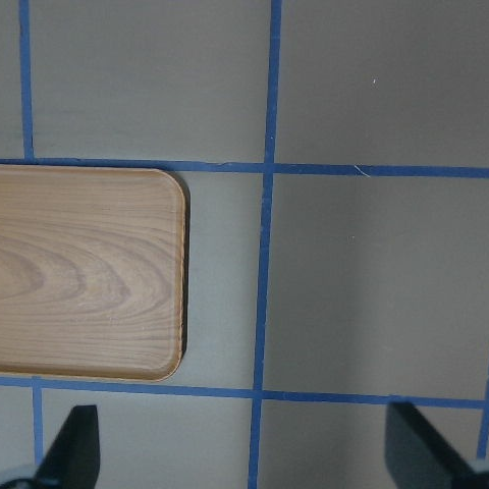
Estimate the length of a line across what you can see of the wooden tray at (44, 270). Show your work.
Actual size ≈ 22.3 cm
Edge pixels: (31, 372), (38, 166)
Size in the image = √((38 − 31)² + (372 − 166)²) = 206 px
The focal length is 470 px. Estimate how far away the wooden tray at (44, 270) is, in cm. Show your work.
Depth = focal length × actual size ÷ size in the image = 470 × 22.3 ÷ 206 = 50.9 cm
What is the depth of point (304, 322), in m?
0.49
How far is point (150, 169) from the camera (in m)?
0.47
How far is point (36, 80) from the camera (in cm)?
46.4
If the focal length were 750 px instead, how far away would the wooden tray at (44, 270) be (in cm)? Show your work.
Depth = focal length × actual size ÷ size in the image = 750 × 22.3 ÷ 206 = 81.2 cm
